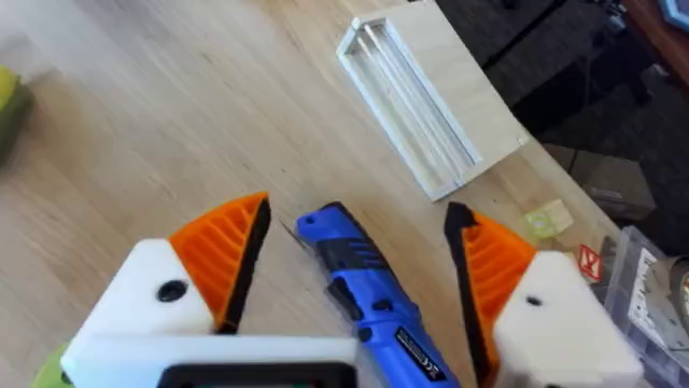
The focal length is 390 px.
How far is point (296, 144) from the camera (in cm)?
35.7
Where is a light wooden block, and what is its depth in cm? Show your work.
Pixel: (453, 128)
Edges: (379, 121), (472, 59)
Span in the image = sqrt((472 - 379)^2 + (121 - 59)^2) = 112 px
Actual span ≈ 11.7 cm
Depth = focal length * actual span / span in the image = 390 * 11.7 / 112 = 40.7 cm
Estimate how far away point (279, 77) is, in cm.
37.5
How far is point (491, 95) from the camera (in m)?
0.404
